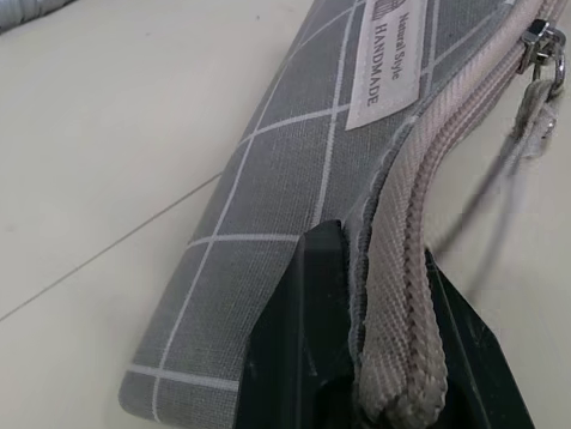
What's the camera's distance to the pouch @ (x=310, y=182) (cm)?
12.2 centimetres
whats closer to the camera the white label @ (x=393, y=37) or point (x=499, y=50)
point (x=499, y=50)
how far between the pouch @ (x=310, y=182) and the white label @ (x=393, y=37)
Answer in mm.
44 millimetres
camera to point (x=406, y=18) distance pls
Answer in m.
0.122 metres
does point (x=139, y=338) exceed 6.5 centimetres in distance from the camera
yes
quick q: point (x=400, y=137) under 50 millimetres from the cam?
no
